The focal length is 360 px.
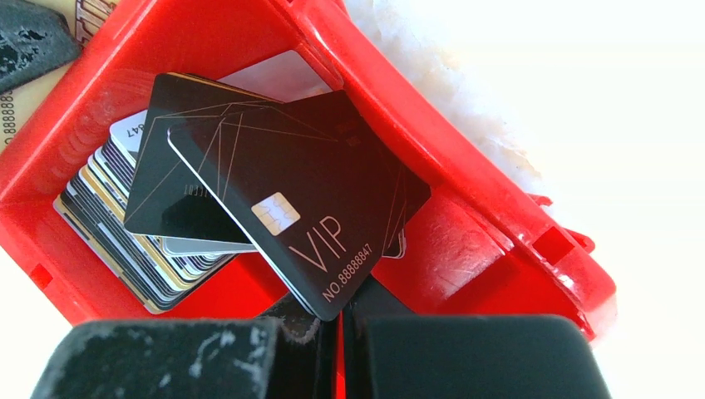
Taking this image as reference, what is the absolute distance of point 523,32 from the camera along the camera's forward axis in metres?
0.149

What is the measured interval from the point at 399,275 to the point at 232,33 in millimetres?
116

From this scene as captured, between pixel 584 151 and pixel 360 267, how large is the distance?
118 millimetres

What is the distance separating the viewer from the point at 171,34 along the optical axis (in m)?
0.105

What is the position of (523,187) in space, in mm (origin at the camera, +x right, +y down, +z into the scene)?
(74, -6, 155)

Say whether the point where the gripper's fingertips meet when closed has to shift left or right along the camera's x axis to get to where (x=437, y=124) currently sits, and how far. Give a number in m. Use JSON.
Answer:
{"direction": "right", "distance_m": 0.027}

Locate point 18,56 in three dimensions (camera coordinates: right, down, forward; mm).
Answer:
(-84, -36, 90)

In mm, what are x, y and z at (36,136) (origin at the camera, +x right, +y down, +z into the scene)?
(-96, -20, 107)

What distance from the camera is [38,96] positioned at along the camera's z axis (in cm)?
10.4

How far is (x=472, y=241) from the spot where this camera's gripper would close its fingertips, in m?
0.056

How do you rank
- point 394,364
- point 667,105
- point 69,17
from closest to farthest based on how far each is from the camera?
1. point 394,364
2. point 69,17
3. point 667,105

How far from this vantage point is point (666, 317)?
150mm

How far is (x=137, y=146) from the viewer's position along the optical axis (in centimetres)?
11.7

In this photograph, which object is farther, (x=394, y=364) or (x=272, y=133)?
(x=272, y=133)

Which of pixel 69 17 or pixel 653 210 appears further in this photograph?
pixel 653 210

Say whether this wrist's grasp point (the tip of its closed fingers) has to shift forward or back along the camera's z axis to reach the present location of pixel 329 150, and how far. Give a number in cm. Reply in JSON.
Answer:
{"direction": "back", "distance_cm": 4.2}

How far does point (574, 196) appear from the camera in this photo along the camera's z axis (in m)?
0.152

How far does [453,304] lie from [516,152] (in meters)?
0.071

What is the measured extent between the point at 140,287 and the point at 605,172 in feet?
0.618

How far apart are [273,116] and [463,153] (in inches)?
2.12

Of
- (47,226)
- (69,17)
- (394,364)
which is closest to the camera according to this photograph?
(394,364)

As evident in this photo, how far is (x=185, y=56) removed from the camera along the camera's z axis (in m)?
0.113

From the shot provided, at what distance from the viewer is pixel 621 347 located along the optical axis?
0.507 ft

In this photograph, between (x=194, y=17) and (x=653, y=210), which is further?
(x=653, y=210)

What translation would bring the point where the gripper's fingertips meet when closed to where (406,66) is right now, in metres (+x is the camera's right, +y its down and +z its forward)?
(0.028, -0.080, 0.010)

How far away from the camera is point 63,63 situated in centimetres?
9.9

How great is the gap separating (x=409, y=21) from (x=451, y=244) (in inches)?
3.91
